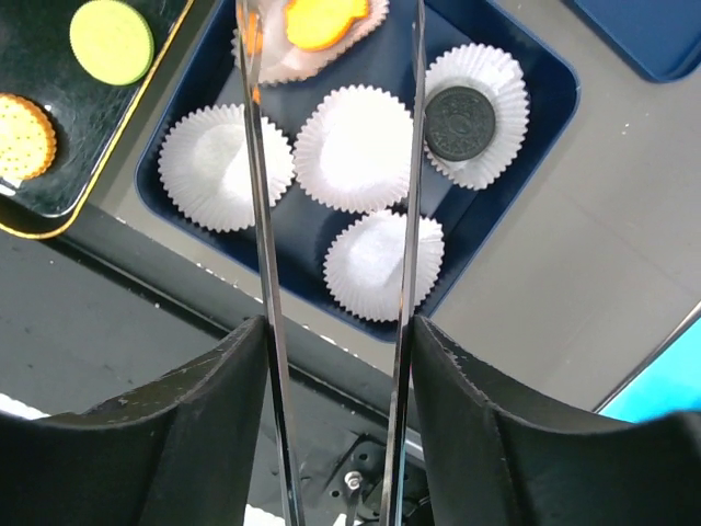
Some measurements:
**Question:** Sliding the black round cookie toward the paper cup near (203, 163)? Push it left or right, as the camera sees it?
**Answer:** left

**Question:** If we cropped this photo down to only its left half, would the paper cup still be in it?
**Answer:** yes

